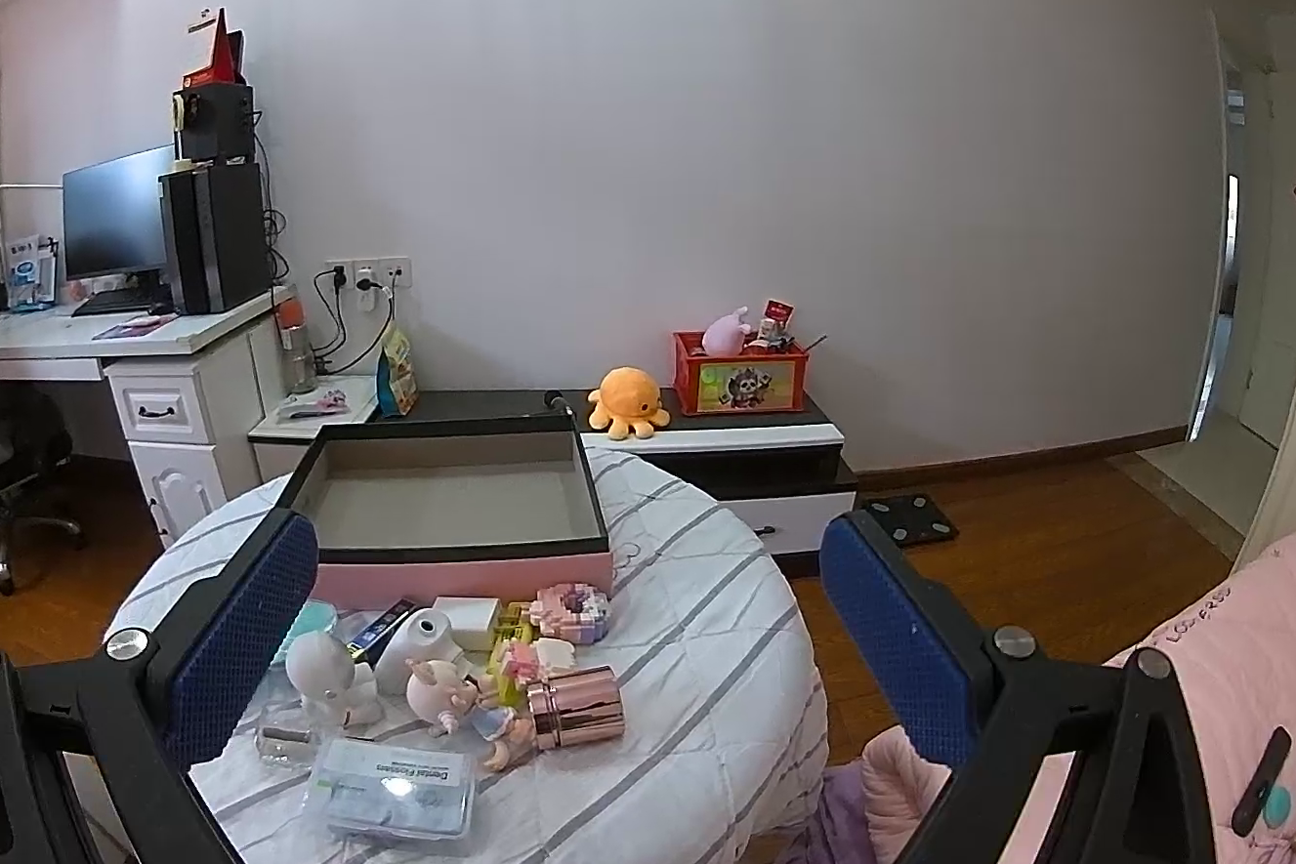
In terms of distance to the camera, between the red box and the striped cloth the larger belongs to the red box.
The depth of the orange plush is 1.4 m.
